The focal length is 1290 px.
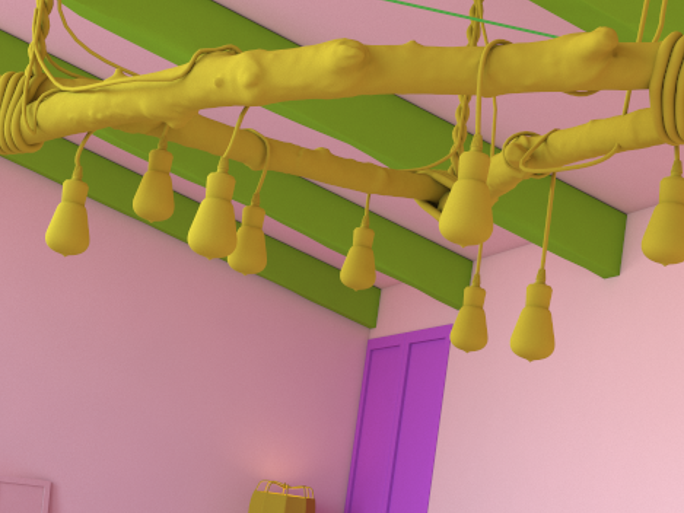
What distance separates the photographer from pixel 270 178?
23.9 feet

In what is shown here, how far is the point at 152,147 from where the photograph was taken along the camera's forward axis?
23.4 ft

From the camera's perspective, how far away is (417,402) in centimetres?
808

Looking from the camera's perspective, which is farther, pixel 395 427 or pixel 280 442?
pixel 280 442

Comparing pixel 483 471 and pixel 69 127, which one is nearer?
pixel 69 127

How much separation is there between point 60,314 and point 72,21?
2850 mm

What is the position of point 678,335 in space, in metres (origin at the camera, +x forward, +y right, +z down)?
(5.19, 1.35, 0.32)

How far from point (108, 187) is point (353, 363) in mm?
2117

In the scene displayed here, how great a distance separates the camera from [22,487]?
27.6 ft

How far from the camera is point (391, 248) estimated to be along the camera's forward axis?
7436mm

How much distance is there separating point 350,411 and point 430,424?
1490 mm

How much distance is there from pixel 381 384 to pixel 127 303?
1826mm

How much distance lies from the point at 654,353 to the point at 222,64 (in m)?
3.22

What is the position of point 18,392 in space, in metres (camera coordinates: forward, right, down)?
(8.57, -2.17, 0.91)

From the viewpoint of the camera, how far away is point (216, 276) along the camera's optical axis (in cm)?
903

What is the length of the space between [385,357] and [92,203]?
2.26 metres

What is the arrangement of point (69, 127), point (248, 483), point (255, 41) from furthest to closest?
point (248, 483)
point (255, 41)
point (69, 127)

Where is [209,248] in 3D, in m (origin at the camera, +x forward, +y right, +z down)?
(2.62, -0.27, -0.02)

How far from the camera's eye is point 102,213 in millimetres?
8869

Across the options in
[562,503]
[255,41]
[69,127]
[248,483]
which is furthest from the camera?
[248,483]

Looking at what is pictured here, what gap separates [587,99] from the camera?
487 centimetres

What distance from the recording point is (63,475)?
8580mm

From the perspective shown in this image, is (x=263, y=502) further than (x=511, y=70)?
Yes
